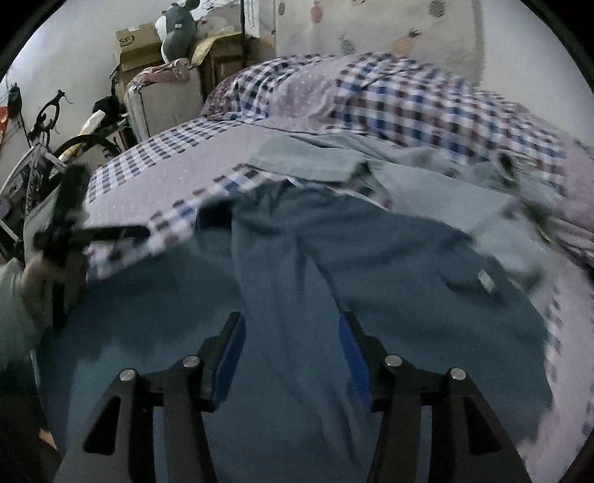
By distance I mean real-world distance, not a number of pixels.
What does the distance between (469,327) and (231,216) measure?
349 mm

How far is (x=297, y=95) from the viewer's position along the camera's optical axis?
56.7cm

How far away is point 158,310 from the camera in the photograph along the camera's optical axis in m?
0.238

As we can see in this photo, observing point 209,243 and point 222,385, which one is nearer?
point 222,385

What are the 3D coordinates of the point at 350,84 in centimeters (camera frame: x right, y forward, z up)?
(15.3, 46.8, 46.2)

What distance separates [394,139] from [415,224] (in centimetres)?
34.6

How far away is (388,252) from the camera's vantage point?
0.262 metres

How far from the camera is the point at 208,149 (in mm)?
555

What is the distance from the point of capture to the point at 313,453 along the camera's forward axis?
0.459ft

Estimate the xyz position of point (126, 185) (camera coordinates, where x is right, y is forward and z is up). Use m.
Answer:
(-0.442, 0.464, 0.192)

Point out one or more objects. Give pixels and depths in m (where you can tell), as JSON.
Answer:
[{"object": "bicycle", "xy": [41, 148]}, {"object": "teal garment", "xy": [297, 282], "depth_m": 0.239}, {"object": "pale garment", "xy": [319, 159], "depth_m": 0.435}, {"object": "suitcase", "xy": [167, 100], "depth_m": 0.844}]

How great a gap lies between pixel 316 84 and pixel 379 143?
269mm

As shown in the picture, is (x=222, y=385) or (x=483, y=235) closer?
(x=222, y=385)

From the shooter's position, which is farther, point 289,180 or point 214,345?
point 289,180

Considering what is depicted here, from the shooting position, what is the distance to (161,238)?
32.6 centimetres

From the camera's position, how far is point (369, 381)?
0.217 ft

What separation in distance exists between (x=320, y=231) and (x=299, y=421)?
0.235m

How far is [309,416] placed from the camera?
163mm
